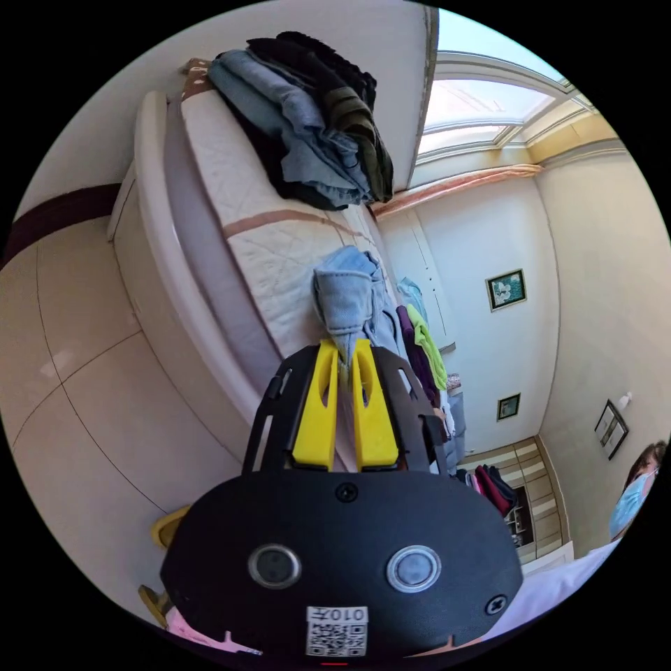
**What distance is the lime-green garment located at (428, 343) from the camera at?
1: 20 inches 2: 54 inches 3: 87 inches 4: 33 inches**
4

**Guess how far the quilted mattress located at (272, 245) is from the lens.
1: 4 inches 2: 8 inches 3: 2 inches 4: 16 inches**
2

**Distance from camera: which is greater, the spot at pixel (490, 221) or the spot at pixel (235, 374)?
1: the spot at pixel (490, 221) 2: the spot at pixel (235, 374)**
1

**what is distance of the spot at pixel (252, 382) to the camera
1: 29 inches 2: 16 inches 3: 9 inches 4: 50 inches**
3

